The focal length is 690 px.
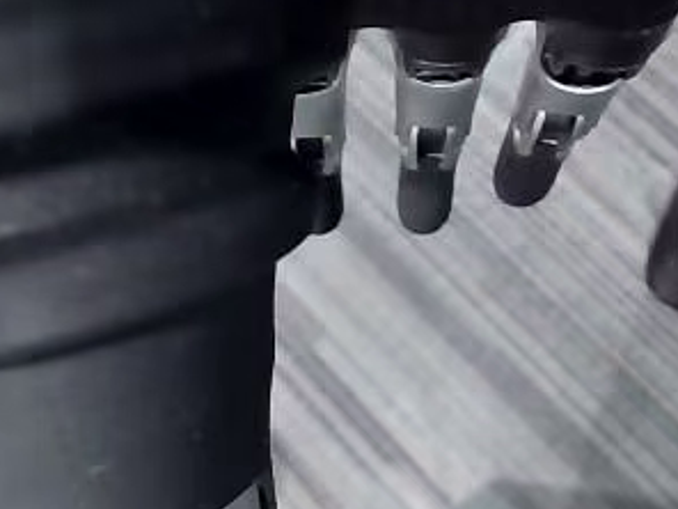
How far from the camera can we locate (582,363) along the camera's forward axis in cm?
58.0

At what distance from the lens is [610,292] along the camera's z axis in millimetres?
581

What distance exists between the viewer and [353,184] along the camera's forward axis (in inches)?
26.70

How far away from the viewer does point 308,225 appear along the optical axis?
66 millimetres

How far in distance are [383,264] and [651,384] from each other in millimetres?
249

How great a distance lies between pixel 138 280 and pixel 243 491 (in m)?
0.02

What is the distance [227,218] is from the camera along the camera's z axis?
56mm

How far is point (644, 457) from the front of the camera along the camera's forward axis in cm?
55.2

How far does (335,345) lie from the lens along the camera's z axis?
2.178ft

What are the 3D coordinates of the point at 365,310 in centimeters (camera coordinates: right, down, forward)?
(2.4, 5.3, 65.7)

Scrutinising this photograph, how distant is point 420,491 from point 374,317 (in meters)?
0.17

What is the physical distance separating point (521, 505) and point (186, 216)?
0.59 metres

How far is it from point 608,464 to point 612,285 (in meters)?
0.15

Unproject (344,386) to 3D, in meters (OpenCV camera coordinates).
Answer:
(0.005, 0.126, 0.655)

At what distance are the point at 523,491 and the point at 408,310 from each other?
18.9 centimetres

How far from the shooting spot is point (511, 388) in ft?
1.96

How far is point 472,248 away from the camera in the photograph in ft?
2.06

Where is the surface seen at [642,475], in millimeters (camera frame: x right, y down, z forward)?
(245, 178, 550)
